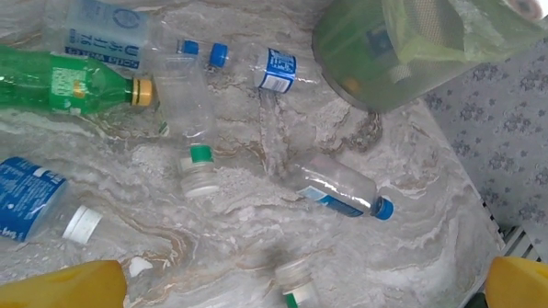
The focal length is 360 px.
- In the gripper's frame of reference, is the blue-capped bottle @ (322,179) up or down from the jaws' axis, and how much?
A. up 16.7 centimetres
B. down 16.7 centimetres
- B
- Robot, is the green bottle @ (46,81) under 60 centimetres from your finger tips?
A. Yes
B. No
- A
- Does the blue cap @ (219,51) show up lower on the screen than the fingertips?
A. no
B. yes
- A
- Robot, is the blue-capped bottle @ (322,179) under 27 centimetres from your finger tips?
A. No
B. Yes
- A
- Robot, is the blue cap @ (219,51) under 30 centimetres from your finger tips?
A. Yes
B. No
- B
